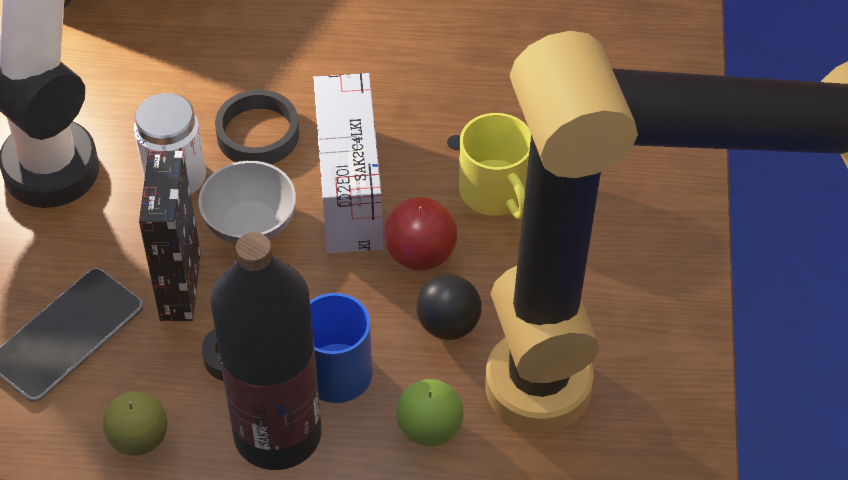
The z-distance from the camera to the ball at pixel (449, 307) is one hundred eighty-three centimetres.
Between the spot at pixel (604, 142) and the mug at pixel (338, 333), the lens is nearest to the spot at pixel (604, 142).
Looking through the camera, the spot at pixel (147, 315) is about one hundred ninety centimetres away.
Of the phone at pixel (66, 334) and the spot at pixel (822, 87), the one with the larger depth is the phone at pixel (66, 334).
The distance from the bottle at pixel (267, 356) to the mug at pixel (338, 333) is twenty-four centimetres.
Of the spot at pixel (107, 417) and the spot at pixel (229, 46), the lower depth value goes to the spot at pixel (107, 417).
